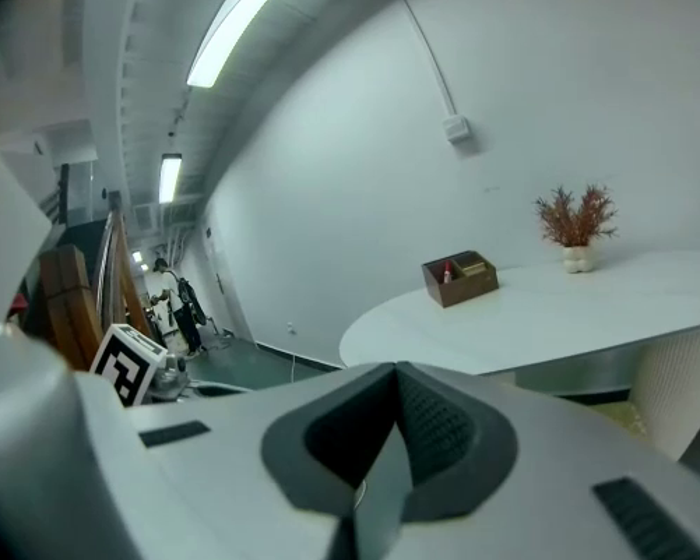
- For my depth test, please say which of the spot at pixel (394, 355) and the spot at pixel (242, 116) is the farther object.
- The spot at pixel (242, 116).
- From where the camera stands, is the spot at pixel (358, 268) or the spot at pixel (274, 240) closer?
- The spot at pixel (358, 268).
- Distance of the spot at pixel (241, 140) from camera < 0.8 m?
- No.
- In this photo, does the spot at pixel (224, 379) lie less than 1 m from the point the shot was taken from?
- No.
- the camera and the spot at pixel (461, 246) more than 2 m apart?
- No.
